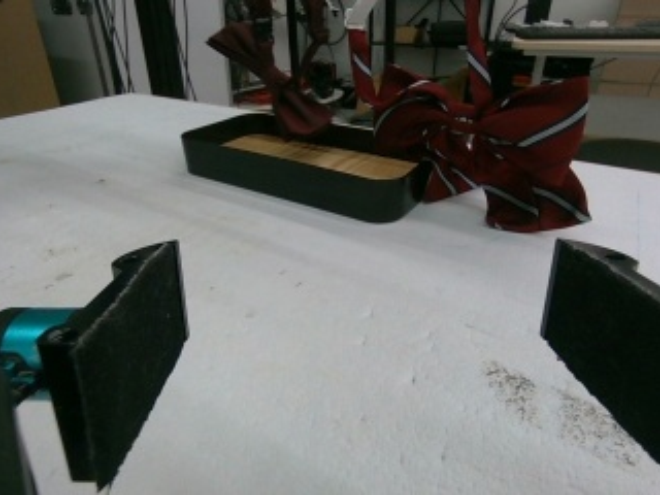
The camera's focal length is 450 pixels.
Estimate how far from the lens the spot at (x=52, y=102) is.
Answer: around 178.4 centimetres
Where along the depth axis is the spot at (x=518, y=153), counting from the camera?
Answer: around 25.9 centimetres
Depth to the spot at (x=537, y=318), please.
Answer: around 20.8 centimetres
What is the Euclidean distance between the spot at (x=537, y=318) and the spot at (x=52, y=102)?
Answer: around 209.4 centimetres
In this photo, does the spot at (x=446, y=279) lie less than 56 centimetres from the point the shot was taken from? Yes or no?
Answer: yes
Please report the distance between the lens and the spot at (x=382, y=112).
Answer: around 29.4 centimetres
